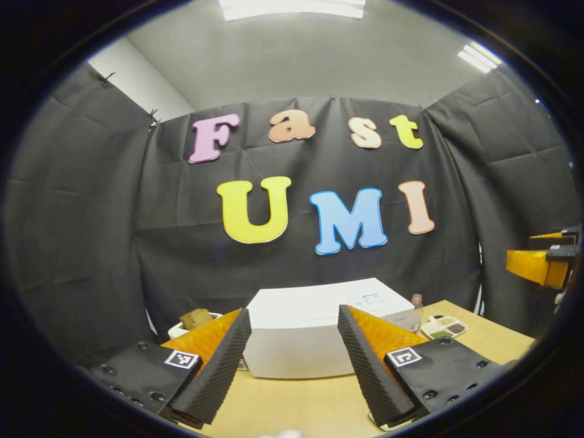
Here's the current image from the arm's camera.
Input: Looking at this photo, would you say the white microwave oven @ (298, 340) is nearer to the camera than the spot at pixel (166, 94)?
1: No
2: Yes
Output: 2
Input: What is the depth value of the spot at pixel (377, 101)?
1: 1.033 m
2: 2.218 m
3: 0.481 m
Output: 1
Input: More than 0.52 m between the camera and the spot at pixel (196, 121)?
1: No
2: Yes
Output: 2
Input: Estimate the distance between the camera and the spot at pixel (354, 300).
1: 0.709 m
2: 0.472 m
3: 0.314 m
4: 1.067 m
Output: 2
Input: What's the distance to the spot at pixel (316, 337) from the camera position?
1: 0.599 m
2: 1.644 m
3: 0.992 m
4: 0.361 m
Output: 4
